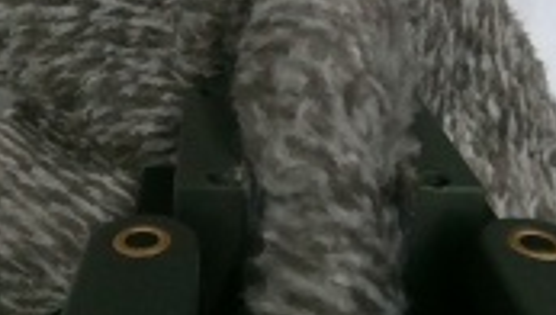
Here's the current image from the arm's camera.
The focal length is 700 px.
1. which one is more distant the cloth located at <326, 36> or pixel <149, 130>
pixel <149, 130>
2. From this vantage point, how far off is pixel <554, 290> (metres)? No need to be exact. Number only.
0.07
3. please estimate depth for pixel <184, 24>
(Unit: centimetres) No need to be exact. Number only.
9
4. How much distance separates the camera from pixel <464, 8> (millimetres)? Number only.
92
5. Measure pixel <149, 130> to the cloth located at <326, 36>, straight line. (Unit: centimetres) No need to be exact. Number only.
3
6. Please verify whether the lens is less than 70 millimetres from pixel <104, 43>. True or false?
False
